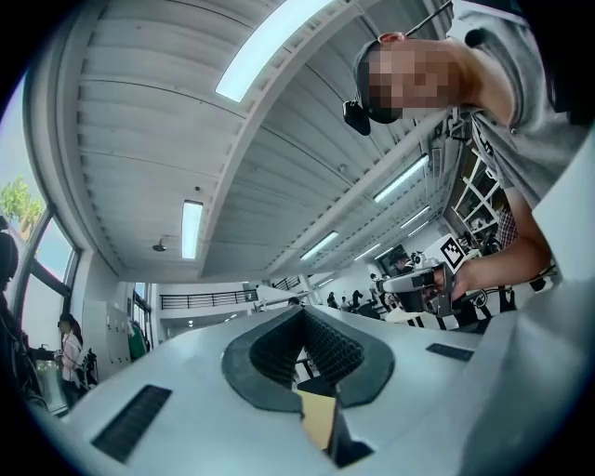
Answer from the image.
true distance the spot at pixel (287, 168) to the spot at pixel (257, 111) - 0.8 metres.
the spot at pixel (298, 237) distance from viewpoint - 3.2 metres.
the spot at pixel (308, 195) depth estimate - 2.2 metres.
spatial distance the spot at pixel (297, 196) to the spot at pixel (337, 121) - 1.2 metres.
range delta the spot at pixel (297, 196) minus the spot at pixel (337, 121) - 0.8 metres.
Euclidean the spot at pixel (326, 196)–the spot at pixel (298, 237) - 1.2 metres.
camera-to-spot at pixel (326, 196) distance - 2.4 metres.
